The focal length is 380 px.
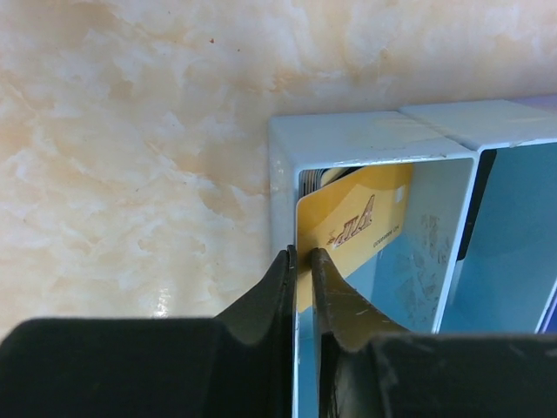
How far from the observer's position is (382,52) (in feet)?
0.62

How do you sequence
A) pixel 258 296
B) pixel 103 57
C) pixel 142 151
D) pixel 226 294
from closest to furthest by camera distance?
1. pixel 258 296
2. pixel 103 57
3. pixel 142 151
4. pixel 226 294

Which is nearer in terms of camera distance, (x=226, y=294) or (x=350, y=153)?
(x=350, y=153)

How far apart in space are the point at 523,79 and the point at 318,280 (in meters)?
0.20

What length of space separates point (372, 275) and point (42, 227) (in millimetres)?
193

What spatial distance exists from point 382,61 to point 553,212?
12.0 centimetres

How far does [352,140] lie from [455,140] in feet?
0.14

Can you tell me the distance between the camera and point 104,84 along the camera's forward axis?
0.555 ft

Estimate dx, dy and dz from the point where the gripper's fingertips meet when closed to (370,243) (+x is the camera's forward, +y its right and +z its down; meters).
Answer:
(0.035, 0.035, -0.002)

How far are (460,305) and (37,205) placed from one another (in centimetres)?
28.2

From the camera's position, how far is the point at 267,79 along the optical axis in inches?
7.21

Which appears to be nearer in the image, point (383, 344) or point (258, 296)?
point (383, 344)

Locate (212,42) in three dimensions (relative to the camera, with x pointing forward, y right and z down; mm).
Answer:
(171, -29, -75)

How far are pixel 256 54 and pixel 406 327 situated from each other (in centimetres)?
14.6

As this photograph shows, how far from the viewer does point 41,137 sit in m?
0.17

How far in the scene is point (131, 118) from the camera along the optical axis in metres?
0.18

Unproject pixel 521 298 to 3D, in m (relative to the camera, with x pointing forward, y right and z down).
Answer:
(0.217, 0.148, 0.054)

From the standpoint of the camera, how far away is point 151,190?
7.75 inches

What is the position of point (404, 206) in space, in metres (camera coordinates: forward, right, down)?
(0.193, 0.066, -0.001)

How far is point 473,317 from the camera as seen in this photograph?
0.871 ft

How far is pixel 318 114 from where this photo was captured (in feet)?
0.64

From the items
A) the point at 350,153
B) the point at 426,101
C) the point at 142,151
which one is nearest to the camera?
the point at 350,153

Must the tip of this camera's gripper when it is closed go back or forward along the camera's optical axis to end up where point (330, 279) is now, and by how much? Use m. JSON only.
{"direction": "back", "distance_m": 0.040}

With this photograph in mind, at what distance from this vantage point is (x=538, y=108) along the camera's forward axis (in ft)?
0.63

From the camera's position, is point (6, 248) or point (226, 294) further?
point (226, 294)

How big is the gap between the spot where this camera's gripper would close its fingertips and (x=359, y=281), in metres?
0.12

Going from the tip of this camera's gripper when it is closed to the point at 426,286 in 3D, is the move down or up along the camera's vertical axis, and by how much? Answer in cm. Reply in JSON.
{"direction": "down", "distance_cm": 2.0}
